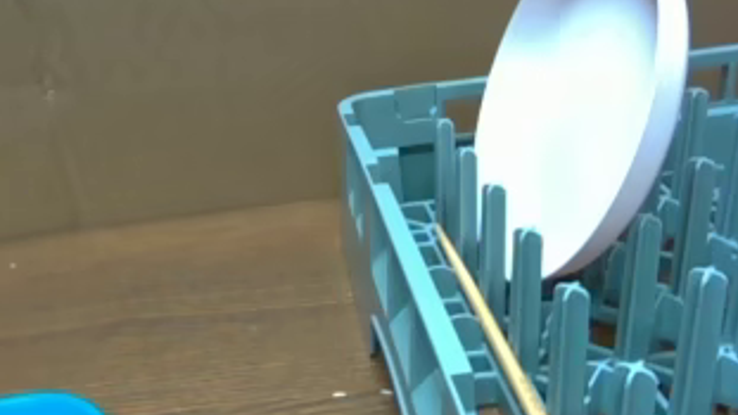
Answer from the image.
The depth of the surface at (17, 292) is 52.3 centimeters.
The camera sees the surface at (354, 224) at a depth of 45.9 centimeters.
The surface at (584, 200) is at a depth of 38.4 centimeters.
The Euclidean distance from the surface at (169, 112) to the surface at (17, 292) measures 17.9 centimeters.
